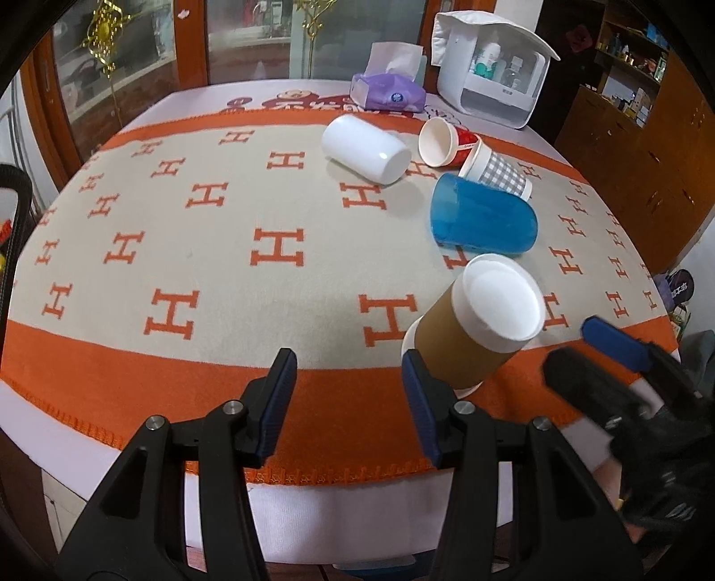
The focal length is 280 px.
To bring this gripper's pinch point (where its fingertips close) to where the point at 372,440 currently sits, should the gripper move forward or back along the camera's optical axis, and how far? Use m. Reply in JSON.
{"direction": "forward", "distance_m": 0.025}

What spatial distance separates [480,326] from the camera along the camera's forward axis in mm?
119

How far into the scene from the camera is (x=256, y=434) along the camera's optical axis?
7.1cm

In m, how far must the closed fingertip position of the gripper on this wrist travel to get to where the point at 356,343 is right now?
0.065

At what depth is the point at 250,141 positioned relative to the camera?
0.351m

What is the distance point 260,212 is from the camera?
262mm

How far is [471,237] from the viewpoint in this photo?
23.6 cm

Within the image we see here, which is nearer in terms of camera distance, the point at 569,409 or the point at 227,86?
the point at 569,409

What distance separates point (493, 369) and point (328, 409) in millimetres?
106

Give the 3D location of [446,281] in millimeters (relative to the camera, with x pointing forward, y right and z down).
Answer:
(237, 86, 0)

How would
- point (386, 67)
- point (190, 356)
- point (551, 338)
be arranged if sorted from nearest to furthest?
point (190, 356) < point (551, 338) < point (386, 67)

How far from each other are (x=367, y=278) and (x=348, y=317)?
0.041 meters

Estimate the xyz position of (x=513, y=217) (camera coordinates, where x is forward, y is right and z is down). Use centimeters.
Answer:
(22.9, 15.8, -6.2)

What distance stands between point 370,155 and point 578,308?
0.989 feet

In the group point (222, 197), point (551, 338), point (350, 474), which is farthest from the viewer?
point (222, 197)

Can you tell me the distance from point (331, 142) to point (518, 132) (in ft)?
2.105

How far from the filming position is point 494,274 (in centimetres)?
13.7

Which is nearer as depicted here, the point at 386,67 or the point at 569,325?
the point at 569,325

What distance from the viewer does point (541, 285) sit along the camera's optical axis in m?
0.251

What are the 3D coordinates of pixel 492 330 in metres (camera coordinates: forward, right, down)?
(0.116, 0.067, 0.023)

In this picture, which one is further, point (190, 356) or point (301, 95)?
point (301, 95)

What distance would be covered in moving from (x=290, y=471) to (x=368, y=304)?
13.6 centimetres

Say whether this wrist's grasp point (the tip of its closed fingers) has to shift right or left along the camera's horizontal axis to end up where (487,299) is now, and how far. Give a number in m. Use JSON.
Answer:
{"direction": "right", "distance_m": 0.070}

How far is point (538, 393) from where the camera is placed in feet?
0.589

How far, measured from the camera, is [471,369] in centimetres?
13.9

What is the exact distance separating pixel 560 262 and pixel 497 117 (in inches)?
21.31

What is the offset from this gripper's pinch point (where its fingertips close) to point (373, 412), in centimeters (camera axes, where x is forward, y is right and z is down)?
(3.6, 1.5, 5.2)
